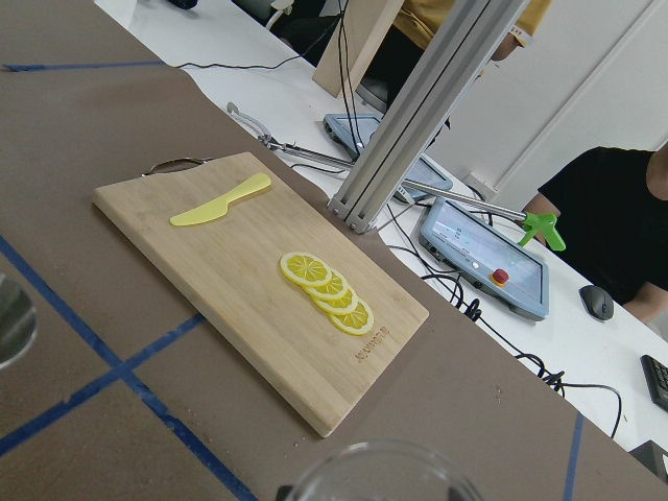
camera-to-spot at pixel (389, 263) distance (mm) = 656
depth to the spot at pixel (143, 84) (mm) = 698
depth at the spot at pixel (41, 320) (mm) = 378
